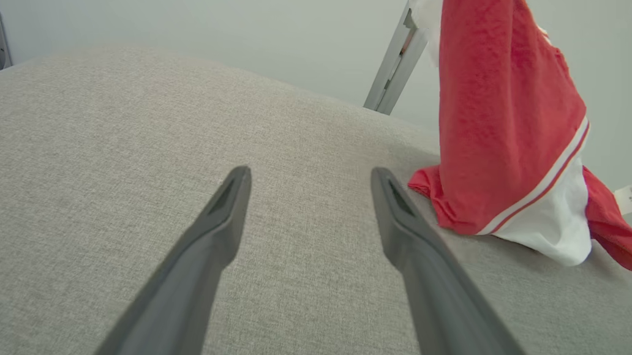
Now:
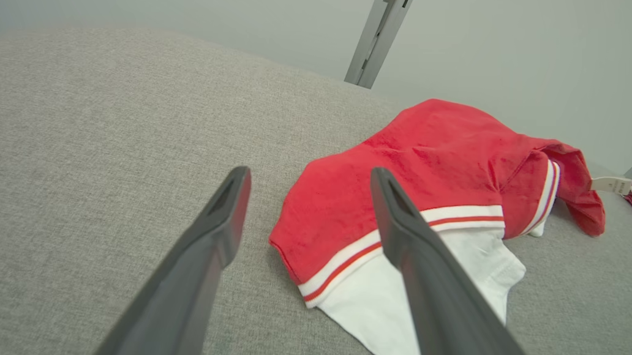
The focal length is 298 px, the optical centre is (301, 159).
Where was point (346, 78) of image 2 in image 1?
[366, 104]
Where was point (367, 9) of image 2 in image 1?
[389, 34]
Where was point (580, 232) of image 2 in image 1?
[608, 278]
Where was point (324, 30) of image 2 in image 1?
[346, 54]
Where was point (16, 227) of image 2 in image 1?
[41, 255]
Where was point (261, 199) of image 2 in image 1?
[274, 234]
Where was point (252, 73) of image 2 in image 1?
[272, 101]
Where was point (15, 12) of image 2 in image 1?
[55, 32]
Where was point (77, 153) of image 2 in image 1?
[101, 181]
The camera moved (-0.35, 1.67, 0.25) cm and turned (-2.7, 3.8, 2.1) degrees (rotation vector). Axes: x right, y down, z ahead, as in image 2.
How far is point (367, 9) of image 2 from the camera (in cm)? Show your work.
Same point in image 1: (389, 34)
Lens distortion: small
Corrected for the turn = (389, 34) rotated by (2.7, -3.8, -2.1) degrees = (365, 17)
Parallax in y = 17 − 9 = 8 px, too small to triangulate
Estimated depth ≈ 67.4 cm
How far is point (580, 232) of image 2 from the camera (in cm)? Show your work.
Same point in image 1: (608, 278)
Lens distortion: too large to triangulate
Estimated depth ≈ 30.6 cm
